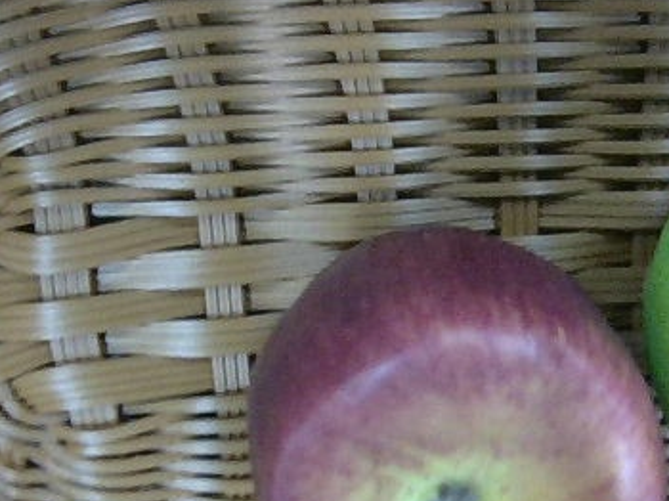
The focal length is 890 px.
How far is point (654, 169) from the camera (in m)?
0.19
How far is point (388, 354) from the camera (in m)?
0.14
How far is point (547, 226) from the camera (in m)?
0.20
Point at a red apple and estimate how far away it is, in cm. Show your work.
Location: (457, 450)
Edge pixels: (258, 490), (656, 414)
Span in pixels = √((656 - 258)² + (490 - 414)²) = 405 px
Actual span ≈ 6.7 cm
Depth = focal length · actual span / span in pixels = 890 · 6.7 / 405 = 14.7 cm
